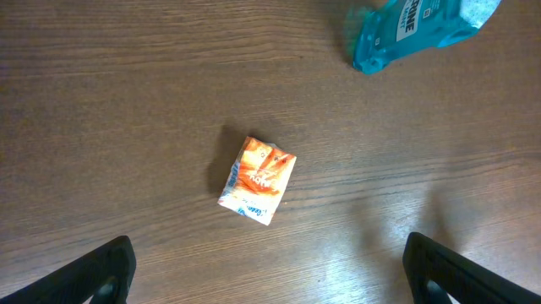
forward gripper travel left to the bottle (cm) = 17.4
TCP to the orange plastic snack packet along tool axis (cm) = 14.9
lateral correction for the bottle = right
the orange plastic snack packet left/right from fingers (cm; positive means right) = -0.8
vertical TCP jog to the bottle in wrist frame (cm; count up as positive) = 6.8
